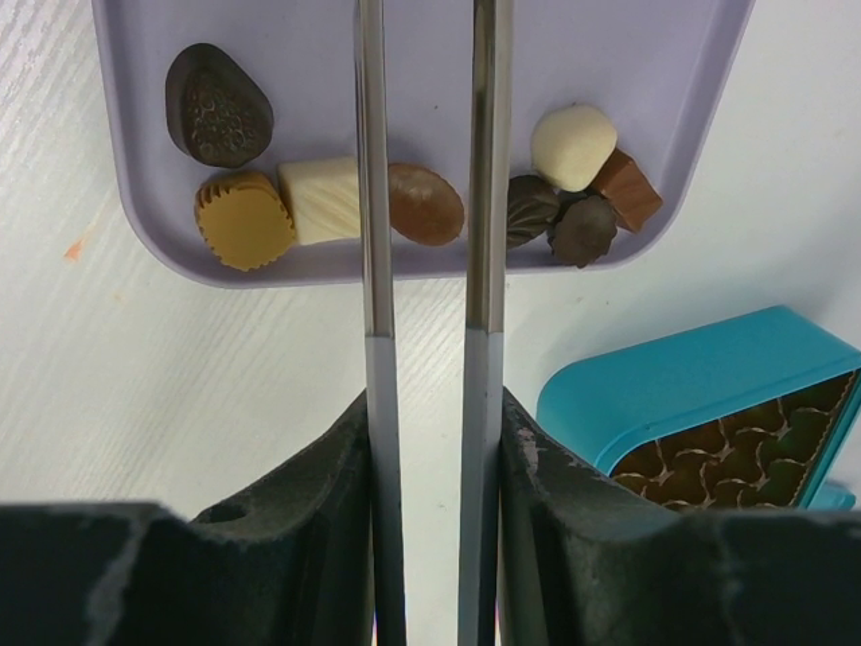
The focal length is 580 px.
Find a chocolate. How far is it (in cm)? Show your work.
Position in the image: (218, 108)
Opposite edges: (177, 146), (247, 76)
Size in the image = √((247 - 177)² + (146 - 76)²) = 99 px
True size ≈ 2.9 cm
Depth = focal length × true size / size in the image = 580 × 2.9 / 99 = 17.0 cm
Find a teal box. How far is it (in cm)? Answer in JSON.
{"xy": [646, 390], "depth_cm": 28.8}
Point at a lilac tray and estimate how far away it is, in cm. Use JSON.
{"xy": [634, 57], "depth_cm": 22.3}
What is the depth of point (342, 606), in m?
0.078
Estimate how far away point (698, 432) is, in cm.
31.2
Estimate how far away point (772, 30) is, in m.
0.245
